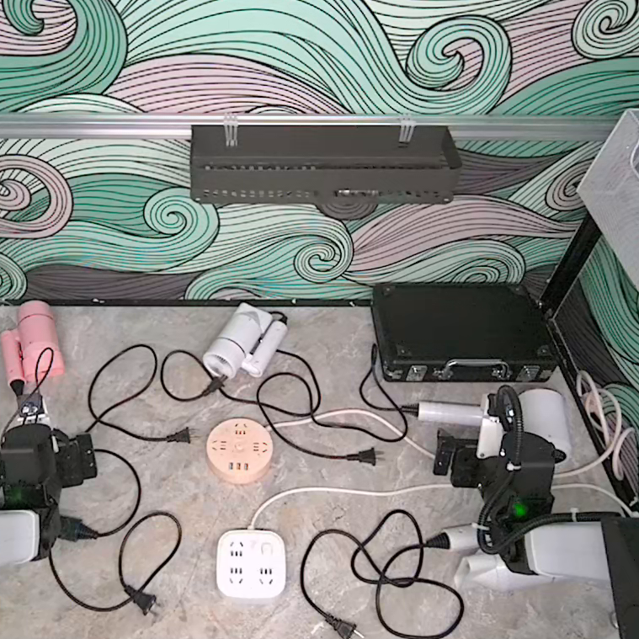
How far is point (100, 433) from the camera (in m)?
1.045
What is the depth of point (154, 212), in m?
1.129
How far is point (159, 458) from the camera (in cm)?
101.2
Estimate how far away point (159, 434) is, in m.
1.037
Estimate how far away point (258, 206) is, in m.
1.104
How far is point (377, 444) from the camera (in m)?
1.020
